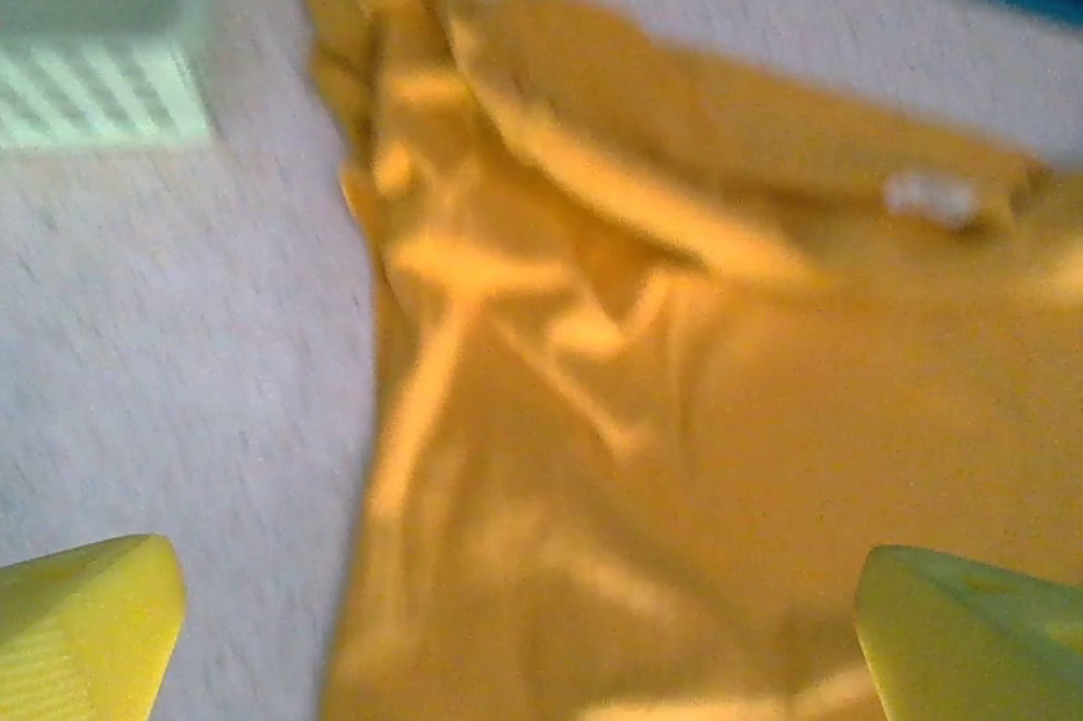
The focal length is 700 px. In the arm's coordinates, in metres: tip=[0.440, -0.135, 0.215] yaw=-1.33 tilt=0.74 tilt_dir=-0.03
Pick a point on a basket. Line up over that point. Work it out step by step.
Basket: at (58, 18)
Going straight down, the gripper lands at: (404, 518)
Offset right in the image ≈ -0.155 m
Offset up in the image ≈ 0.206 m
Image right, in the arm's axes = (cos(yaw), sin(yaw)) = (cos(-1.33), sin(-1.33)) = (0.238, -0.971)
Image up, in the arm's axes = (-sin(yaw), cos(yaw)) = (0.971, 0.238)
Move = offset right × image right + offset up × image up = -0.155 × (0.238, -0.971) + 0.206 × (0.971, 0.238) = (0.163, 0.200) m
New position = tip + move = (0.440, -0.135) + (0.163, 0.200) = (0.603, 0.065) m
Distance to move = √(0.163² + 0.200²) = 0.258 m
Lined up already (within 0.02 m)? 0.258 ≥ 0.02, so no
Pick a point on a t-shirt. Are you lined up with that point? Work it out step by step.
T-shirt: at (688, 432)
Going straight down, the gripper lands at: (404, 518)
Offset right in the image ≈ 0.123 m
Offset up in the image ≈ 0.037 m
Image right, in the arm's axes = (cos(yaw), sin(yaw)) = (cos(-1.33), sin(-1.33)) = (0.238, -0.971)
Image up, in the arm's axes = (-sin(yaw), cos(yaw)) = (0.971, 0.238)
Move = offset right × image right + offset up × image up = 0.123 × (0.238, -0.971) + 0.037 × (0.971, 0.238) = (0.065, -0.111) m
New position = tip + move = (0.440, -0.135) + (0.065, -0.111) = (0.505, -0.246) m
Distance to move = √(0.065² + (-0.111)²) = 0.129 m
Lined up (within 0.02 m)? 0.129 ≥ 0.02, so no
